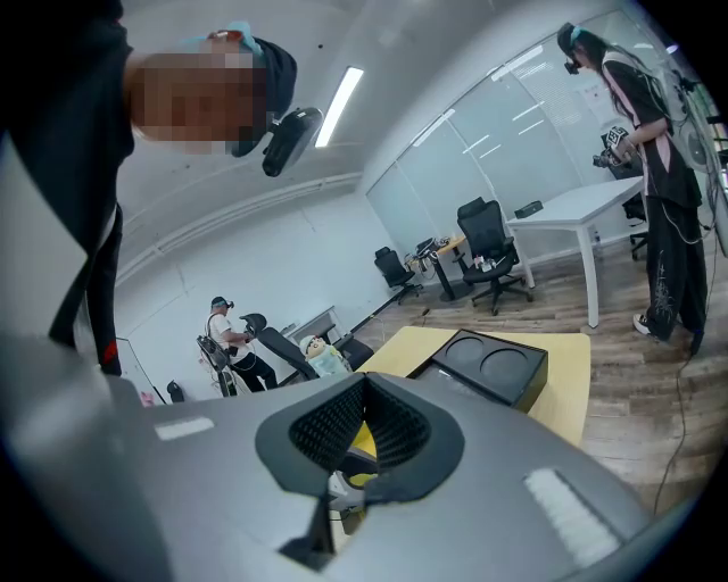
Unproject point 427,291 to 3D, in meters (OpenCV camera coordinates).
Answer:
(1.072, 0.059, 3.025)

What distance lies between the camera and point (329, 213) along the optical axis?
3.13 m

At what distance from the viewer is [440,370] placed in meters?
0.30

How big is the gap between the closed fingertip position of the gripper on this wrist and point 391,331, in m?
2.35

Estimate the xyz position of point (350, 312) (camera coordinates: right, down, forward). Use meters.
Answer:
(-0.315, 0.432, 3.087)

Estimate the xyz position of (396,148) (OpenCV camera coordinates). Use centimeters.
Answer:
(45.5, -226.4, 229.8)

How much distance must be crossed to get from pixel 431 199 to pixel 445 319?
72.19 inches

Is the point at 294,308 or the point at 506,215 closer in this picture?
the point at 506,215

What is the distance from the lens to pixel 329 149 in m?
2.65

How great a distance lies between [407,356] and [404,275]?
9.207 feet

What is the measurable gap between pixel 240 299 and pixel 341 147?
3.30 m

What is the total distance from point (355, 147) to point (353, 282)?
2.68 m

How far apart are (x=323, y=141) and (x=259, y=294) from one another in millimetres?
2410

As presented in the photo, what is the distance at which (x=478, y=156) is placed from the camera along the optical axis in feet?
5.22

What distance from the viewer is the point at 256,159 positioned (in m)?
1.66

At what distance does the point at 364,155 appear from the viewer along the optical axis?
277.1 cm

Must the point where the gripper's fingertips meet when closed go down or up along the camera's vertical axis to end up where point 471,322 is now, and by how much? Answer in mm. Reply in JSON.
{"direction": "down", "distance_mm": 293}

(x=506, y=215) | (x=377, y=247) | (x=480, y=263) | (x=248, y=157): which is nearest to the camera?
(x=480, y=263)

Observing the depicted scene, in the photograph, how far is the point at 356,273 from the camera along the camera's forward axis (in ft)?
10.62

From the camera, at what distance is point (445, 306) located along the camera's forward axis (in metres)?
2.17

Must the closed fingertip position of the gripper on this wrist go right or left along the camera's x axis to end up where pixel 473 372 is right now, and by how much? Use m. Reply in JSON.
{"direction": "right", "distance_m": 0.179}

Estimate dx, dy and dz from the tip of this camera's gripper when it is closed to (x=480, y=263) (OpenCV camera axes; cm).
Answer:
(110.1, -29.9, 138.2)

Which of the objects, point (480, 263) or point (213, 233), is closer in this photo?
point (480, 263)

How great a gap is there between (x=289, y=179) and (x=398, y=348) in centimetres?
353.2

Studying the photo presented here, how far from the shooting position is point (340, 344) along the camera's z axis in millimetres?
1130

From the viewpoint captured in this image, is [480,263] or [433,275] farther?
[433,275]

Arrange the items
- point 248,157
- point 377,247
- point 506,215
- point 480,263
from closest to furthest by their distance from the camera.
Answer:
point 480,263, point 506,215, point 248,157, point 377,247
